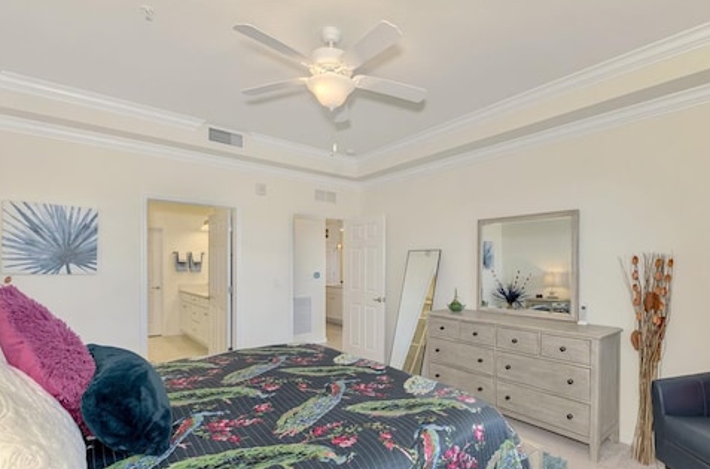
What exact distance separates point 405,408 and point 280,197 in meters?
3.86

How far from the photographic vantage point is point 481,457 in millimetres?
1497

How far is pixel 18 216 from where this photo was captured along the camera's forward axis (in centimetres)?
362

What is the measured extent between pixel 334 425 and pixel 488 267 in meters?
2.87

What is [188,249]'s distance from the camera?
7.92m

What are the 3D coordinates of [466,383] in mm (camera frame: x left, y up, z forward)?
(-1033, -1372, 3477)

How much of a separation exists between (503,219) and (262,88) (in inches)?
99.3

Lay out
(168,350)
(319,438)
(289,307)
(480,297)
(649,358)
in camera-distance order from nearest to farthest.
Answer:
(319,438) < (649,358) < (480,297) < (289,307) < (168,350)

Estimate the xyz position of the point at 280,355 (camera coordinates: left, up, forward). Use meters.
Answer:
(0.49, -0.82, 2.64)

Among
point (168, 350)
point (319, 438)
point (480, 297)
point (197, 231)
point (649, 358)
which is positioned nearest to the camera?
point (319, 438)

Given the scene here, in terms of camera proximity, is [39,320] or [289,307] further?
[289,307]

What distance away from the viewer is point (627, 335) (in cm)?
290

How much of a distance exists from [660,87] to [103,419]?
11.7 ft

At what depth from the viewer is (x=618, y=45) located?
2569 mm

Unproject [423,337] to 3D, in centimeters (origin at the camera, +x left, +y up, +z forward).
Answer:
(-80, -118, 440)

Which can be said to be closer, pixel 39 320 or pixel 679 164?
pixel 39 320

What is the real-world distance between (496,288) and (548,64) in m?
2.04

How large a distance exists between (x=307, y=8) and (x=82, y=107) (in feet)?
8.11

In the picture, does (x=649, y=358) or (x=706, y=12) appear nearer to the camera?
(x=706, y=12)

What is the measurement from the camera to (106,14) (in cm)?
250

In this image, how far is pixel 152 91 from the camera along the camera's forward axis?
3548 millimetres

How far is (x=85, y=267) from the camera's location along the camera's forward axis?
3.86 metres

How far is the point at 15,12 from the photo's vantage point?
99.5 inches
